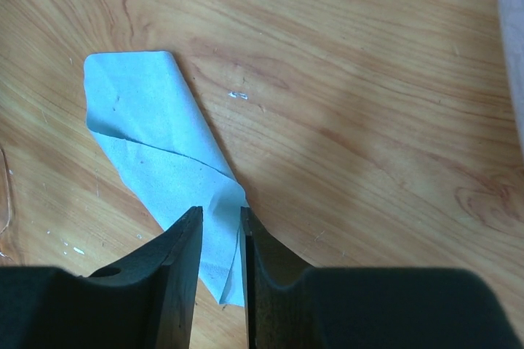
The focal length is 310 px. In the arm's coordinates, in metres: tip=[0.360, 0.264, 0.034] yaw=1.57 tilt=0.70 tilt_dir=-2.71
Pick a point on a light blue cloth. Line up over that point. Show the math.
Light blue cloth: pixel (146, 123)
Where the gripper would land: (226, 207)
Gap right in the picture ≈ -0.043 m
Gap up in the picture ≈ 0.040 m
Picture right, in the arm's axes = (cos(yaw), sin(yaw)) = (cos(1.57), sin(1.57)) = (0.001, 1.000)
Picture up, in the arm's axes = (-sin(yaw), cos(yaw)) = (-1.000, 0.001)
Move = gap right × picture right + gap up × picture up = -0.043 × (0.001, 1.000) + 0.040 × (-1.000, 0.001) = (-0.040, -0.043) m
New position = tip + move = (0.360, 0.264) + (-0.040, -0.043) = (0.320, 0.221) m
Distance to move = √((-0.040)² + (-0.043)²) = 0.059 m
Lined up already (within 0.02 m)? 0.059 ≥ 0.02, so no
